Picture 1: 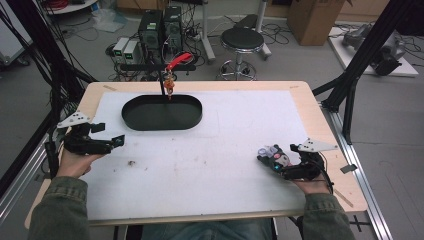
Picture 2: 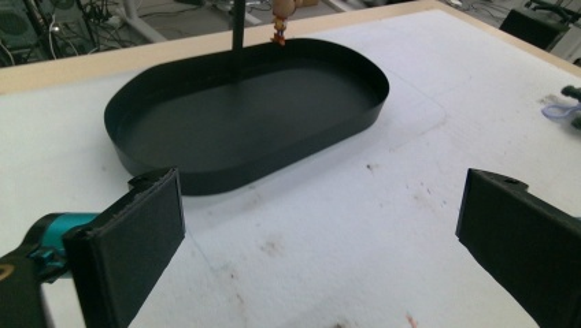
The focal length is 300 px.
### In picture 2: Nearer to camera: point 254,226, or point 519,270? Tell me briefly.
Point 519,270 sits closer.

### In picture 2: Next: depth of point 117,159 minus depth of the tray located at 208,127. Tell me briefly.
Just about -3.9 centimetres.

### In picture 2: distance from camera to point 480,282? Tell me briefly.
22.3 centimetres, roughly.

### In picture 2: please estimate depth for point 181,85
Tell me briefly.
Somewhere near 32.0 centimetres.

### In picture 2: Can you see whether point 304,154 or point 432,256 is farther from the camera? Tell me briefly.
Point 304,154 is further.

